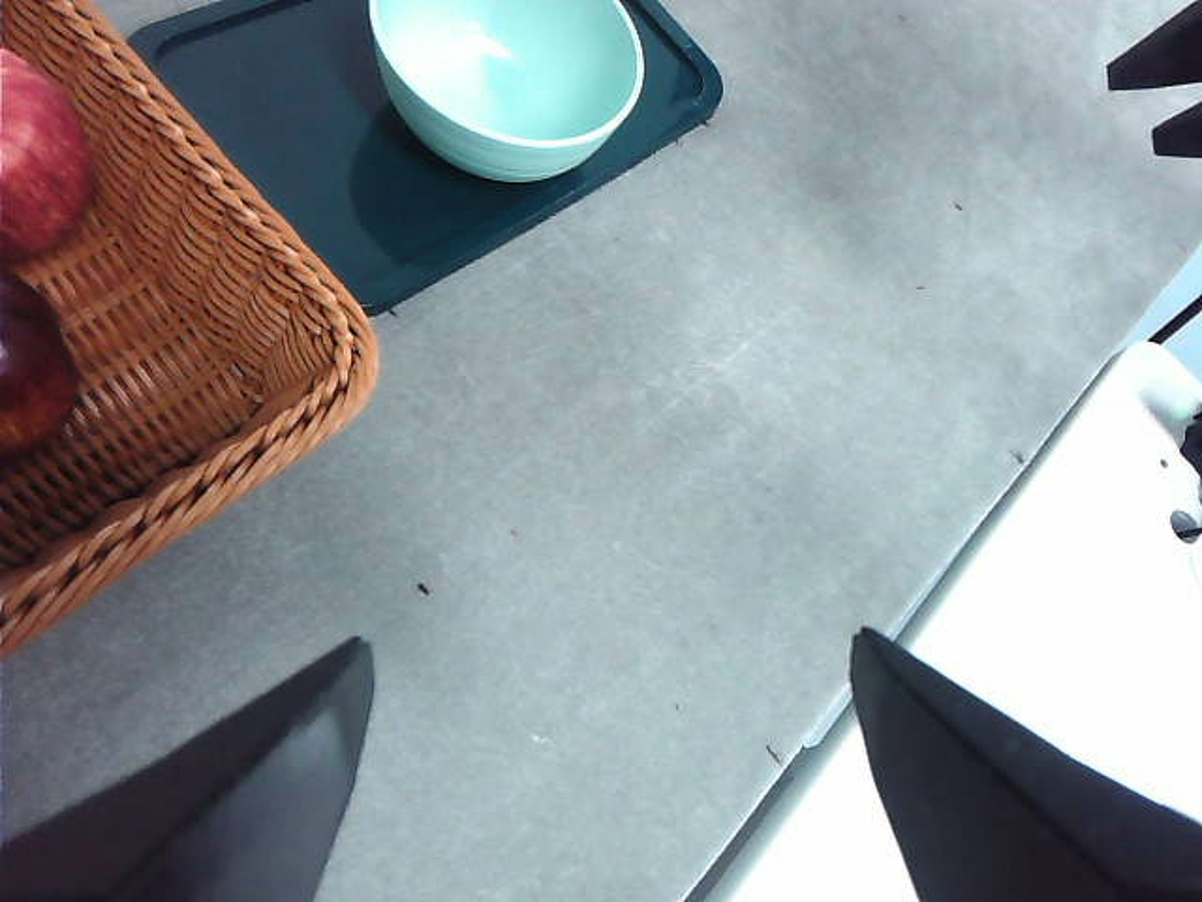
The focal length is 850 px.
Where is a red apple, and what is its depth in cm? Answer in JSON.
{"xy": [44, 145], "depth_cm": 27.6}
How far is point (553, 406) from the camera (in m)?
0.380
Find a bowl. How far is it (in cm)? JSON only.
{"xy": [511, 89], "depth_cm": 43.4}
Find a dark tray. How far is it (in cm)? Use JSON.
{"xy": [277, 76], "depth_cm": 39.0}
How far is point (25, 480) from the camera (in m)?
0.293
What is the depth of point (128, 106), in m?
0.302
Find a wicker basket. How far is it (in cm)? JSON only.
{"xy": [222, 352], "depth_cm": 33.1}
